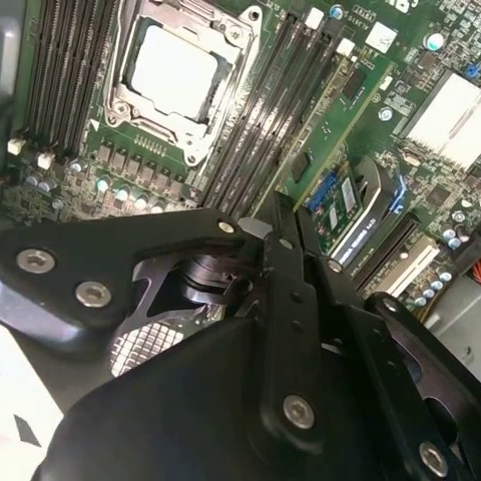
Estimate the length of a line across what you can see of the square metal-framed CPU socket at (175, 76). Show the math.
Actual size: about 7.7 cm
Edge pixels: (110, 65), (238, 88)
Size in the image = sqrt((238 - 110)^2 + (88 - 65)^2) = 130 px
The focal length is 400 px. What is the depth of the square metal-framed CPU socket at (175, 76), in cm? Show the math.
Distance = focal length * actual size / size in the image = 400 * 7.7 / 130 = 23.7 cm
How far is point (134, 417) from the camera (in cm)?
6.0
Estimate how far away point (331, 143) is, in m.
0.248
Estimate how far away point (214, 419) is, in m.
0.066
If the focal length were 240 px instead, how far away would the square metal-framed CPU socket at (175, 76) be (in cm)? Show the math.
Distance = focal length * actual size / size in the image = 240 * 7.7 / 130 = 14.2 cm
